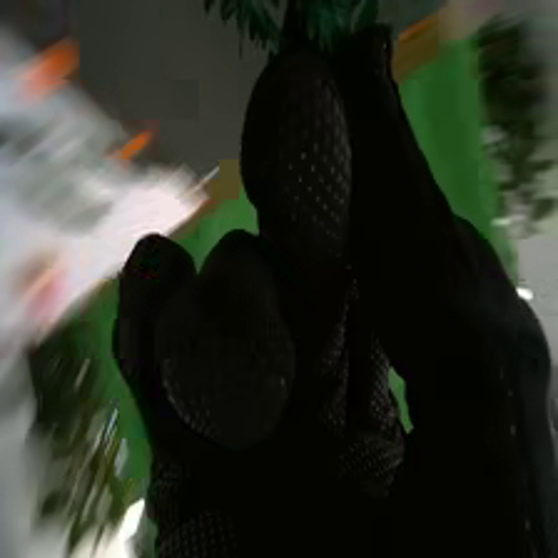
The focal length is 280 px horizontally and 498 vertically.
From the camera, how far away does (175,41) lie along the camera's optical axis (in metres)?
0.180

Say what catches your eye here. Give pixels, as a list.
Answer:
- feathery green sprig (342,23)

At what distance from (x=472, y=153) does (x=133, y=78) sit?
148.2 centimetres

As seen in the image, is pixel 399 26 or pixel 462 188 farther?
pixel 462 188

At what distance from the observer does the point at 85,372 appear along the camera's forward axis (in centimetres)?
247.2

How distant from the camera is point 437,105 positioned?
129.5 cm

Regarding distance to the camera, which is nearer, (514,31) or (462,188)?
(462,188)

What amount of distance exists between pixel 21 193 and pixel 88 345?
2775 mm

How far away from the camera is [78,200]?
0.818 ft

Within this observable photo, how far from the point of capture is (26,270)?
0.291 m

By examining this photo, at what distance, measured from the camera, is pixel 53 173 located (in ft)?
0.685

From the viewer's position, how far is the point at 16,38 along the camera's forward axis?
133 millimetres

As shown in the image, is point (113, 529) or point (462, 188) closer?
point (462, 188)

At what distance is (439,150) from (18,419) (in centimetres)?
302.3

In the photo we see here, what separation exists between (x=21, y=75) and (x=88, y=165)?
7.9 cm

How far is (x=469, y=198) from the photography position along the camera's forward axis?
50.16 inches

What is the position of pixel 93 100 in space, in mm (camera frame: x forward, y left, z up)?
(180, 121, 64)

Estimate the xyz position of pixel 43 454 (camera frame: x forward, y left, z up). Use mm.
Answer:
(2257, 1926, -809)
